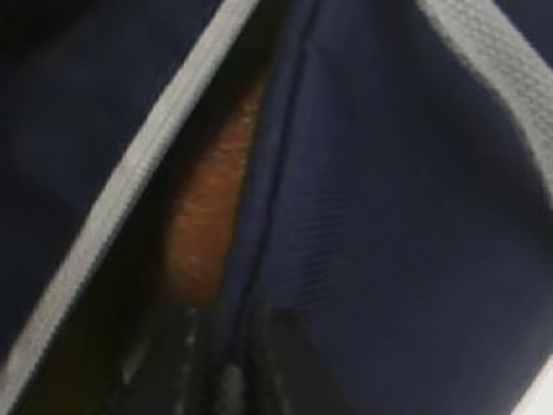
[request] Which is closer to where the photo was taken from, point <138, 230> or point <155, 345>?
[reply] Point <155, 345>
[request] Which is closer to where the photo was taken from, point <176, 180> or point <157, 414>?
[reply] Point <157, 414>
[request] Which is closer to where the photo was taken from, point <188, 192> or point <291, 341>?
[reply] Point <291, 341>
[request] What is the distance between the camera and point <201, 174> in centimetres? No need to be exact.
[reply] 14 cm
[request] how far away is point <291, 341> from point <157, 414>
(in centimetres) No need to be exact.
[reply] 2 cm
